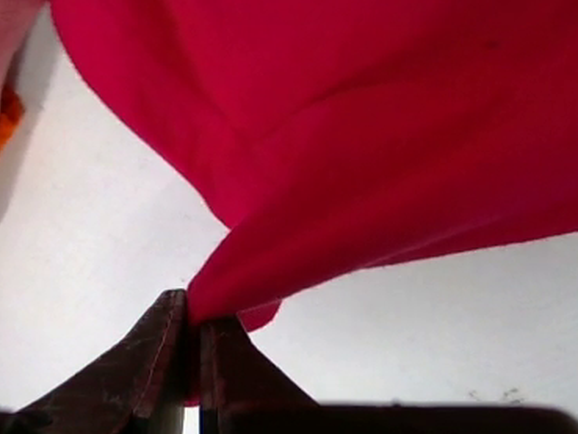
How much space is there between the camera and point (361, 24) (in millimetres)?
156

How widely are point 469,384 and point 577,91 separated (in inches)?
4.20

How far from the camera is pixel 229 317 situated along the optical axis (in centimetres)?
12.2

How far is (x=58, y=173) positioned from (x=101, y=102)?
0.123 ft

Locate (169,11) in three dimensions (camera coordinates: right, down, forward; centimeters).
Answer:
(-3.3, -5.6, 16.7)

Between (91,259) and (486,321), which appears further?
(91,259)

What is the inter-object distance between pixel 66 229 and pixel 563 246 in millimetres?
172

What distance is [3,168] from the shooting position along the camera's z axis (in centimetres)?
22.7

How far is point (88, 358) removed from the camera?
0.887 ft

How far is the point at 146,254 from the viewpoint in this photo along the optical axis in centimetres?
22.7

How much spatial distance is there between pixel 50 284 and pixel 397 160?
6.44 inches

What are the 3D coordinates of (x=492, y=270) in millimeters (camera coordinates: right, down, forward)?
(60, 16, 188)

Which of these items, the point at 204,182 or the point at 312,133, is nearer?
the point at 312,133

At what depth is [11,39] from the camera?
16.7 centimetres

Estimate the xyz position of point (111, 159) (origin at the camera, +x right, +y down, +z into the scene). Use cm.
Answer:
(-6.2, -2.0, 21.0)

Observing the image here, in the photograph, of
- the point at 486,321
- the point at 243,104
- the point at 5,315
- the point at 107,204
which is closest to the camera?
the point at 243,104

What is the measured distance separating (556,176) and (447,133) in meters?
0.027

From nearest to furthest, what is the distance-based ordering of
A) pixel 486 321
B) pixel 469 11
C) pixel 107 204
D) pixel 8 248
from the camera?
pixel 469 11, pixel 486 321, pixel 107 204, pixel 8 248

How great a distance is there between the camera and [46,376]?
0.288 m

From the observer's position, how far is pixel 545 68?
0.500ft

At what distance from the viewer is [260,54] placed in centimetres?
16.5

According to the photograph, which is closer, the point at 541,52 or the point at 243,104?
the point at 541,52

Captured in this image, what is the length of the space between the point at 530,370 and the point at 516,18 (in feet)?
0.367
